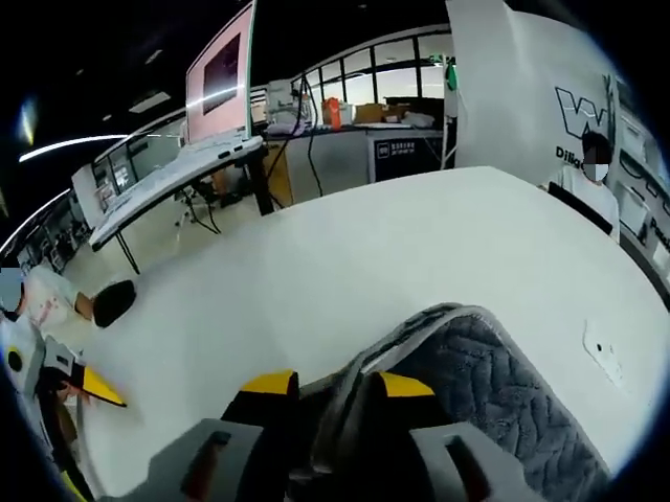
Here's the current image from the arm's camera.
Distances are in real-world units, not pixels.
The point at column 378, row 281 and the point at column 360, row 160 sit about one thousand seven hundred six millimetres from each other.
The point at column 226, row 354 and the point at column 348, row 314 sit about one hundred fifteen millimetres from each other.
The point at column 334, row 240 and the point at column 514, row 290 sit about two hundred twenty-eight millimetres from each other.
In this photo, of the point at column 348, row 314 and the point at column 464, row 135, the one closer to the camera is the point at column 348, row 314.
